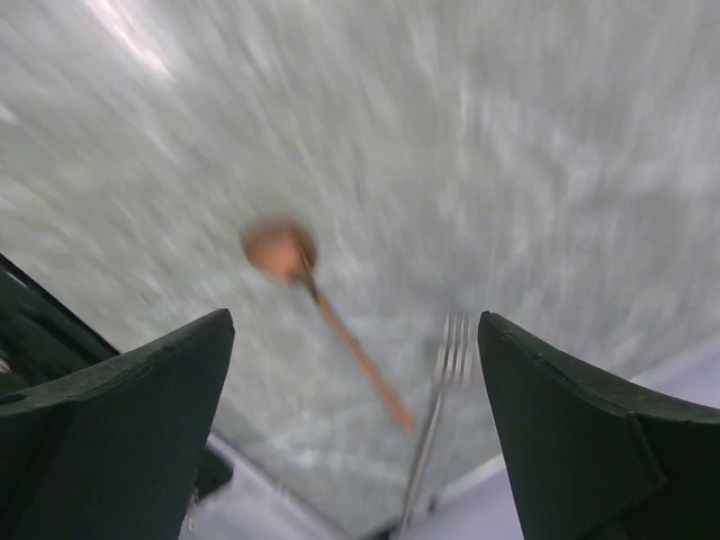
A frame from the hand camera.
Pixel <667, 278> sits 315 mm from the camera.
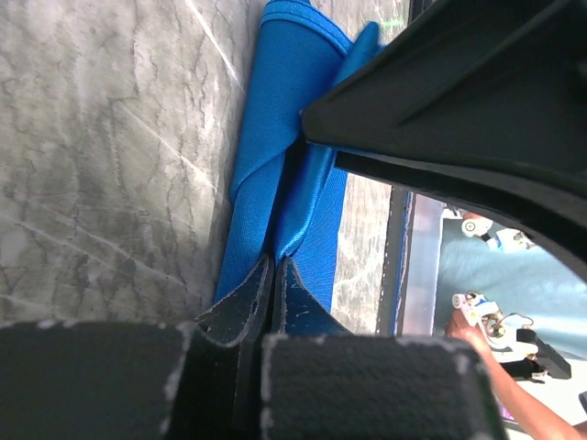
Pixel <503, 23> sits 97 mm from the camera.
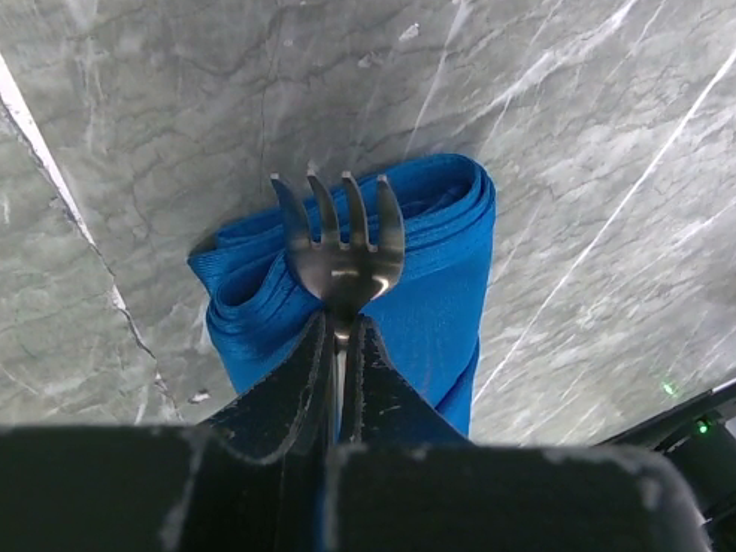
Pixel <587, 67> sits 156 mm from the camera.
